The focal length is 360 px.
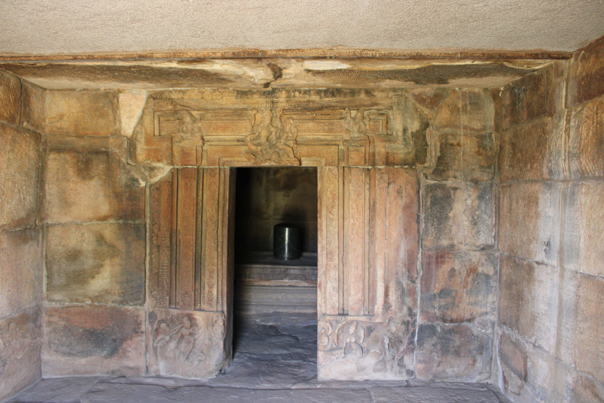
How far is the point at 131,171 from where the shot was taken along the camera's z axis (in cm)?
324

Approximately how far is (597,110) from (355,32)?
4.72 ft

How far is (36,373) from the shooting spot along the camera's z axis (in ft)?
10.3

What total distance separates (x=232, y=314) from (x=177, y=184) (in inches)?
65.8

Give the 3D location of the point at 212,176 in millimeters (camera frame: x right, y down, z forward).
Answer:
(-791, -221, 3223)

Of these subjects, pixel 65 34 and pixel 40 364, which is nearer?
pixel 65 34

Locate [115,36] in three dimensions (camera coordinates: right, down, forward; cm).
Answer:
(-109, -97, 213)

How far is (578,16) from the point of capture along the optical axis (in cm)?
184

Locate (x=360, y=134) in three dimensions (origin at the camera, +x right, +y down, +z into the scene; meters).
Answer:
(0.50, -0.57, 3.13)

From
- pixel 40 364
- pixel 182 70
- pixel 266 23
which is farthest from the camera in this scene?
pixel 40 364

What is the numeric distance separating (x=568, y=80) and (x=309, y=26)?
5.55 feet

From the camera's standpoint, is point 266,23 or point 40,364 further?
point 40,364

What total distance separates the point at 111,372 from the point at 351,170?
2778 mm

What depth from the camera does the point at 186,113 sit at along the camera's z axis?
126 inches

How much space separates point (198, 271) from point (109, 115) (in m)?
1.59

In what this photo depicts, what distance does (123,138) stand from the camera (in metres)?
3.23

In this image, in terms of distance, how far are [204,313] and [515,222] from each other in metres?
2.68

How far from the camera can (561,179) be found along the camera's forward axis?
7.73 feet

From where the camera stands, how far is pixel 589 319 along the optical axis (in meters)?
2.11

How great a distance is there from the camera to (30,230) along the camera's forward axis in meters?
3.07

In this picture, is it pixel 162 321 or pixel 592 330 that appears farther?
pixel 162 321

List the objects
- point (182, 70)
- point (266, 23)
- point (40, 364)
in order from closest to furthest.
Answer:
point (266, 23), point (182, 70), point (40, 364)

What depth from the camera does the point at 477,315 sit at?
3.10 metres
